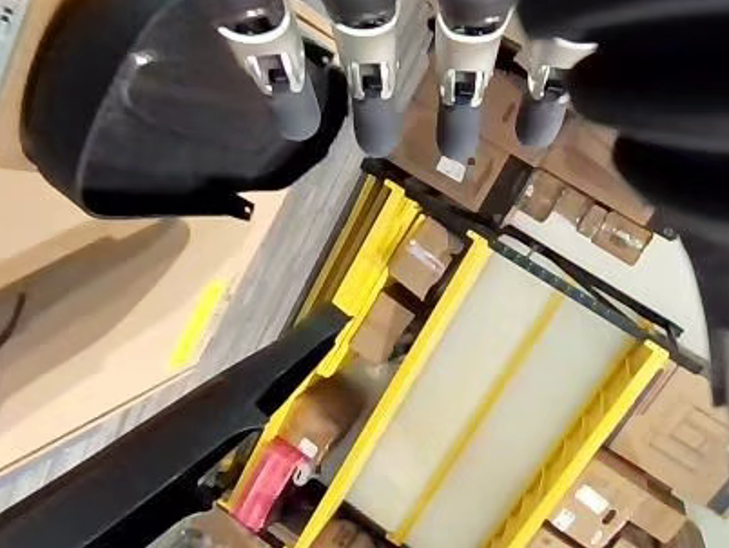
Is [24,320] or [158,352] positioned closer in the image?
[24,320]

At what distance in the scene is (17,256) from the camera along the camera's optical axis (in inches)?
14.33

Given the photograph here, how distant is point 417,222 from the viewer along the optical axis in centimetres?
211.5

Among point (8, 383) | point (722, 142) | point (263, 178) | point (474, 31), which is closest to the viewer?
point (722, 142)

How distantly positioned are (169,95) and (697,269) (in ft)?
1.164

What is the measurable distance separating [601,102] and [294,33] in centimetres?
9.2

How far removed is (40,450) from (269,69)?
48.8 cm

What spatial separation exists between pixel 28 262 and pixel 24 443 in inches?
7.53

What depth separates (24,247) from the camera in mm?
364

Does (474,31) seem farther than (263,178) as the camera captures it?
No

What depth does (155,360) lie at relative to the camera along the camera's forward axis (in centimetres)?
59.3

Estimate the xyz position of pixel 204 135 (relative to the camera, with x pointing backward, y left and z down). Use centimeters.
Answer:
(-41.3, 11.2, -9.8)

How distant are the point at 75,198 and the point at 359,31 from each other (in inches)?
9.43

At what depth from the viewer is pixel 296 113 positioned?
171 millimetres

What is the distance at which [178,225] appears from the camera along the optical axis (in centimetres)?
47.2

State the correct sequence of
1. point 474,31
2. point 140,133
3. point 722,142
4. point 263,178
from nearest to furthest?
point 722,142, point 474,31, point 140,133, point 263,178

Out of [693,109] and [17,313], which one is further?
[17,313]

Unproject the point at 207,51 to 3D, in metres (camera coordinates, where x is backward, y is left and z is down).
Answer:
(-0.367, 0.098, -0.140)

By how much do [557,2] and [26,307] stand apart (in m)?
0.414

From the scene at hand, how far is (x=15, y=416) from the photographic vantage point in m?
0.452

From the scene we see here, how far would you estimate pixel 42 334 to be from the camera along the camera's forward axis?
1.376ft

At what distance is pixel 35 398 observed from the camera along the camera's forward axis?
460mm

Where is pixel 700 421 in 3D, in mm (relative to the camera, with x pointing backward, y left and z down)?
(-2063, -1292, 573)
